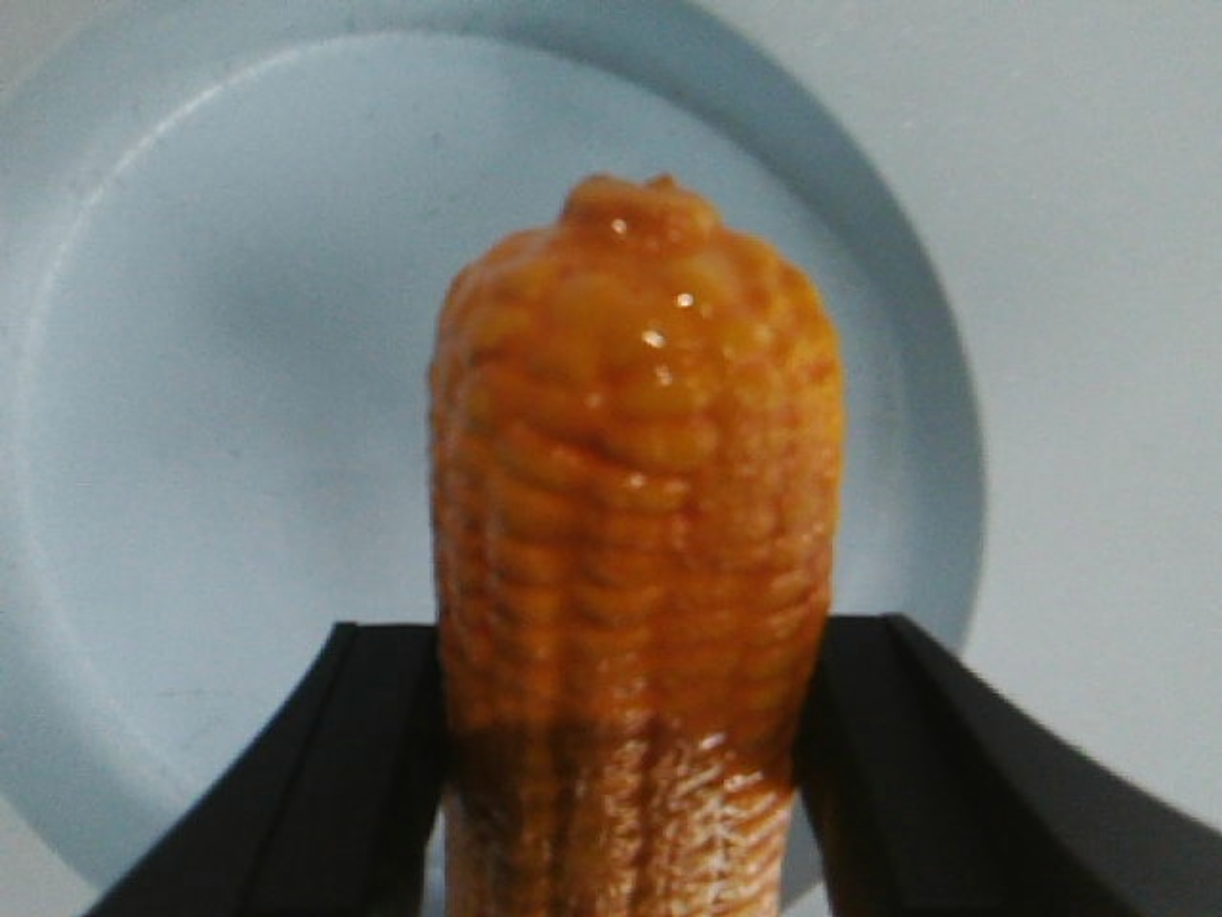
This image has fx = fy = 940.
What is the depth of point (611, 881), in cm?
9.9
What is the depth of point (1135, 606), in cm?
17.0
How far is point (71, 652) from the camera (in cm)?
17.7
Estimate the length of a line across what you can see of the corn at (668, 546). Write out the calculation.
Actual span ~ 4.2 cm
Endpoints: (436, 546), (833, 546)
Span in the image = 833 - 436 = 397 px
